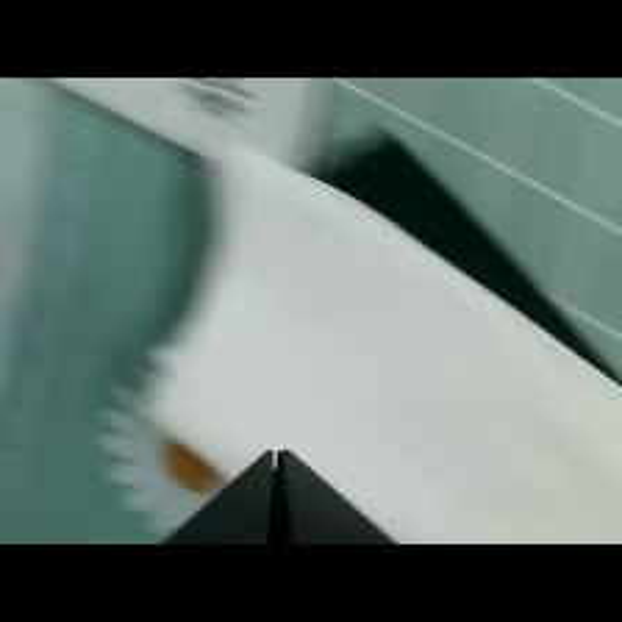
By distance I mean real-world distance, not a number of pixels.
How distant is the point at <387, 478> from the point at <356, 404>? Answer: 5.3 centimeters.
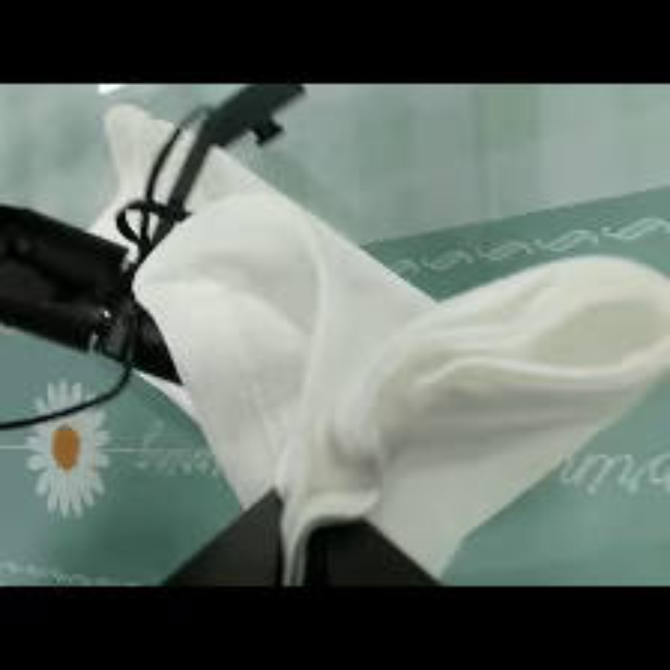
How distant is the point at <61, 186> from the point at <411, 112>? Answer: 35.8 centimeters.
